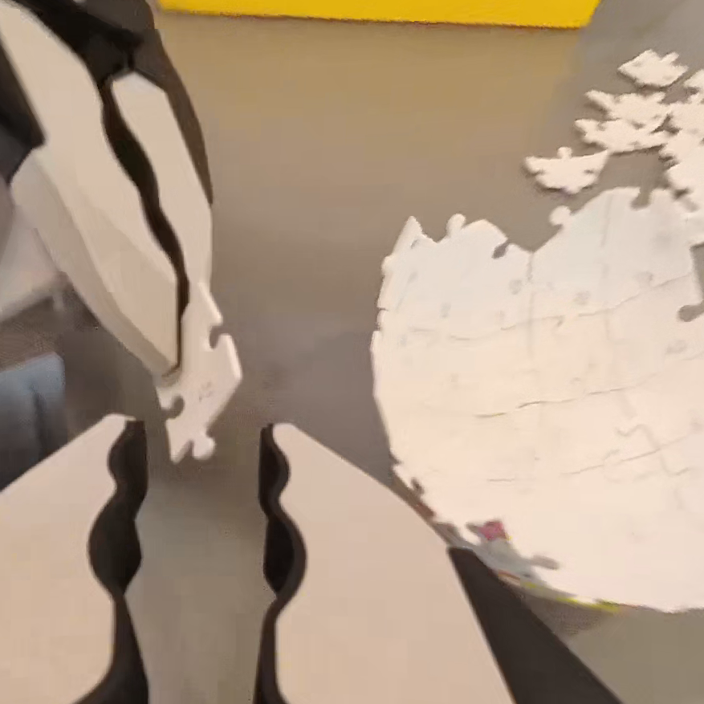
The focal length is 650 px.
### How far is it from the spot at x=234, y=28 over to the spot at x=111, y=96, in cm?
~29.8 centimetres

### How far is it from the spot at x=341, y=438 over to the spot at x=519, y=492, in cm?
~6.3 centimetres

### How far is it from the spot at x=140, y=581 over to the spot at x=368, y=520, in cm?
~12.3 centimetres

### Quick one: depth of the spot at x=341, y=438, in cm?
About 24.2 centimetres from the camera.

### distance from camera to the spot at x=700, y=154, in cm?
Estimated at 40.0 centimetres.

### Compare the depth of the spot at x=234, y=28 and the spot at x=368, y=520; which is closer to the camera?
Pretty sure it's the spot at x=368, y=520.

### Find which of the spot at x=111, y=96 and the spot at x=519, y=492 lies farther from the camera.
The spot at x=519, y=492 is farther.

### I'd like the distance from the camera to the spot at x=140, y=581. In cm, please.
Around 18.8 centimetres.

